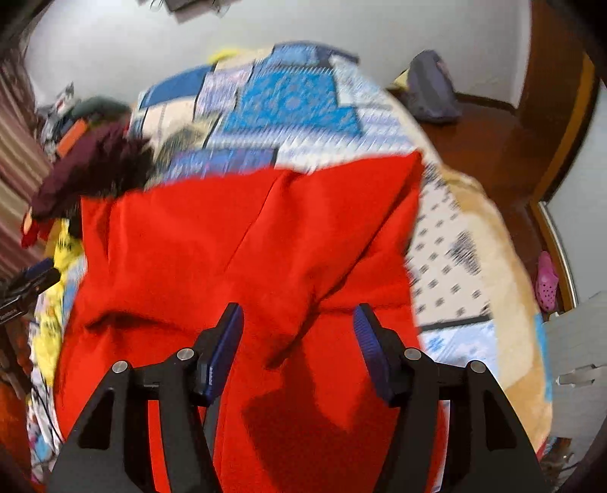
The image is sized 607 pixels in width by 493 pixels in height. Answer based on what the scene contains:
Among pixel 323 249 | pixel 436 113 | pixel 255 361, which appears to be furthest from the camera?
pixel 436 113

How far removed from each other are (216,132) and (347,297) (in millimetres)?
353

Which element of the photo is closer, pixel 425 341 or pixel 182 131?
pixel 425 341

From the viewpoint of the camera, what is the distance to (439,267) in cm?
19.0

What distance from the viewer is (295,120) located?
0.393 meters

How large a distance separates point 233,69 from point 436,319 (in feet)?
2.613

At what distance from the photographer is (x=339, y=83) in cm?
42.3

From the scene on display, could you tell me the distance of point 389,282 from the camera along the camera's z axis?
182 mm

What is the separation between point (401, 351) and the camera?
0.075 metres

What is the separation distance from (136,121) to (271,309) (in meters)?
0.703

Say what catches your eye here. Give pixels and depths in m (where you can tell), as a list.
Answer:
- pink shoe (546, 283)
- grey bag (433, 91): 0.885 m

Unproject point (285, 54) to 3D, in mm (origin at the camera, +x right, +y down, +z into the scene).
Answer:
(-31, -553, 482)

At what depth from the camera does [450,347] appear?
0.149 m

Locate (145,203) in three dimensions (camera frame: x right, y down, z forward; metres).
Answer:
(-0.215, -0.069, 0.275)

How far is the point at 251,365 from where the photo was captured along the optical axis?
0.153m

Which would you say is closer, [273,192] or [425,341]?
[425,341]

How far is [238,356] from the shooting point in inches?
6.18

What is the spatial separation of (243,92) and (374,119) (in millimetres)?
299
